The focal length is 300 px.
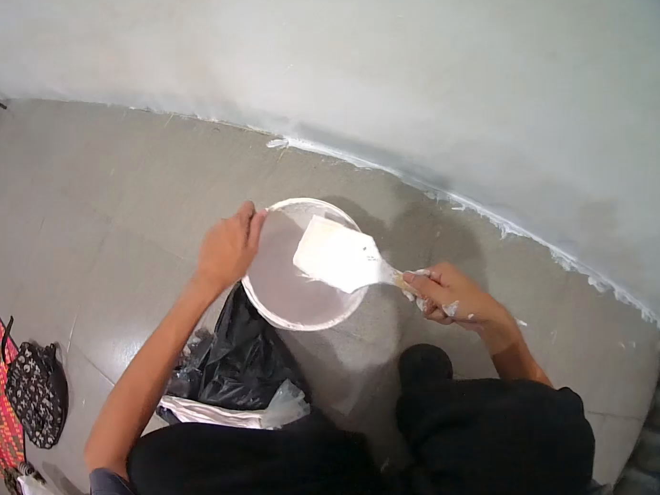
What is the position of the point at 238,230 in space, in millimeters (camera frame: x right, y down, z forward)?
(-111, -21, 349)

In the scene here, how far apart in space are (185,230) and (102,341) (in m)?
0.392

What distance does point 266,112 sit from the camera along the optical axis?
0.617m

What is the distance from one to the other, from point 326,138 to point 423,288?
43.1 centimetres

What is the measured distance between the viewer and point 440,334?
56.0 cm

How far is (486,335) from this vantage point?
1.032 ft

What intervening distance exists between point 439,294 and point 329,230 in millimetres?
159

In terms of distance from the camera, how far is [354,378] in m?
0.554

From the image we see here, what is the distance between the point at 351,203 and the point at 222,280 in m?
0.384

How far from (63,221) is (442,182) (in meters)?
1.130

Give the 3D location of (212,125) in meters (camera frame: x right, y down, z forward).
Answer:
(-0.314, -0.335, 0.706)

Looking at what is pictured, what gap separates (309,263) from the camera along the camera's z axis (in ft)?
1.244

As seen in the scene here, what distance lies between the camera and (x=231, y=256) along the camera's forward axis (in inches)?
13.11

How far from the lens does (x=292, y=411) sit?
0.466m

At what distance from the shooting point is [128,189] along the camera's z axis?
2.233 feet

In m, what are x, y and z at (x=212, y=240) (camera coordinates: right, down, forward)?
(-0.143, -0.009, 0.340)

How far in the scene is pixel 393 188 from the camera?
646 millimetres
